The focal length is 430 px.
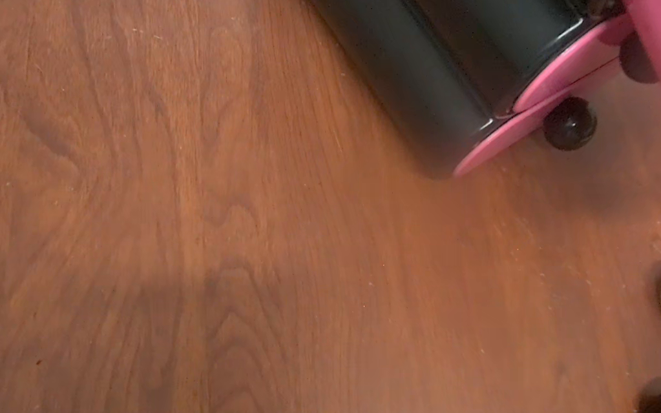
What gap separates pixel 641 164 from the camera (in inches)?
12.87

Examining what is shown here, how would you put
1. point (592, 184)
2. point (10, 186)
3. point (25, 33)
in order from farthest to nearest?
point (592, 184) > point (25, 33) > point (10, 186)

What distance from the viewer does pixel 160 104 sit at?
25.1 centimetres

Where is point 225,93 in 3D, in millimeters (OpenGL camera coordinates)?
(-60, 60, -263)

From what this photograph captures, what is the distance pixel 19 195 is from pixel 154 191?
2.32 inches

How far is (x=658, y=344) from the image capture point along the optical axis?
26.7 centimetres

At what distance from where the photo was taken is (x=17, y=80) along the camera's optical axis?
0.24 m

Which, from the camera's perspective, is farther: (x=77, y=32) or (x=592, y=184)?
(x=592, y=184)

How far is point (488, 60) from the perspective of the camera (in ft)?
0.64

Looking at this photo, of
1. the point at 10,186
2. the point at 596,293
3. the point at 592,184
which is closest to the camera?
the point at 10,186

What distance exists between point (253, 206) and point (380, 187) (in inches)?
3.03

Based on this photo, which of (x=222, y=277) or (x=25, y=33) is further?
(x=25, y=33)

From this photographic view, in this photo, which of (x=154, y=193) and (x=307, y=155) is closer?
(x=154, y=193)

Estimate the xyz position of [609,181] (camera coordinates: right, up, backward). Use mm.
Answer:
(205, 16, -312)

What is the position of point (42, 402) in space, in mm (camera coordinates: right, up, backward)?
(-121, -79, -183)

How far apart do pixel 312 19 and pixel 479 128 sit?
0.14 metres

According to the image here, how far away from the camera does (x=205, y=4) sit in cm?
28.5

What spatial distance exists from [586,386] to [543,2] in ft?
0.66

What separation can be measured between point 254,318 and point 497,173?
182 millimetres

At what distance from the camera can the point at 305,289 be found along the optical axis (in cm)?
22.8

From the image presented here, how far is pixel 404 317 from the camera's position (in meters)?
0.23

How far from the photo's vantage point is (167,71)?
26.0 centimetres

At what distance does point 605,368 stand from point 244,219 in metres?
0.23
